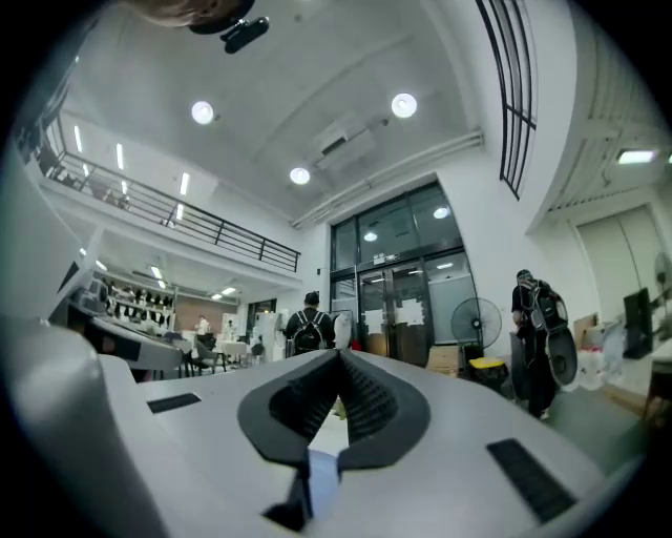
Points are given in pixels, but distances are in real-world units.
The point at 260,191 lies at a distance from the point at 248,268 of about 10 ft.
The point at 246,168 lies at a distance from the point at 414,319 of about 23 ft.
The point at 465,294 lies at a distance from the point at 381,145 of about 15 ft.
